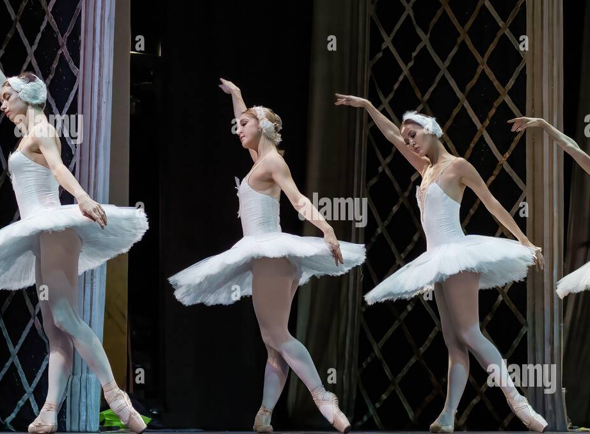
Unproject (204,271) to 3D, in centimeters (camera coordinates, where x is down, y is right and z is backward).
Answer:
(23, -37, -784)

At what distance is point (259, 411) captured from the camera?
815 cm

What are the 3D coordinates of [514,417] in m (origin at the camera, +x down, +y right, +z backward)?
(1.05, 1.15, -9.89)

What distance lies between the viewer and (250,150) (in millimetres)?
8330

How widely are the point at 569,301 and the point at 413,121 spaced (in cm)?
226

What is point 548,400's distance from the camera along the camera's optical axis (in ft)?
30.8

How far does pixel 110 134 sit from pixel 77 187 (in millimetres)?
2596

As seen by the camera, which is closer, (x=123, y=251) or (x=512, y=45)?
(x=123, y=251)

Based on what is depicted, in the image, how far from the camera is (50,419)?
24.3 ft

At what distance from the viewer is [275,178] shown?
7.86m

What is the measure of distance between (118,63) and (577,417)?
3044 mm

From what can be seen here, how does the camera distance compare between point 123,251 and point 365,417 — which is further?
point 365,417

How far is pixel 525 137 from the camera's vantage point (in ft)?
33.1

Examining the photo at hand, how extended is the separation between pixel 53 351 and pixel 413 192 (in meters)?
3.27

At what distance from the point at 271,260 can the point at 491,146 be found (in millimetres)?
2556

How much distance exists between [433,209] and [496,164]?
2181 mm

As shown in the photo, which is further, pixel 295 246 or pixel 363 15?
pixel 363 15

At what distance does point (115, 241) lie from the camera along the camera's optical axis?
7992mm

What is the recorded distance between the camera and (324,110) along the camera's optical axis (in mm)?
9881

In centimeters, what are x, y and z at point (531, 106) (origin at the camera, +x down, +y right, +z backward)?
(-57, 123, -988)

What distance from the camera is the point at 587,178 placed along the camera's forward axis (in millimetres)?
10138
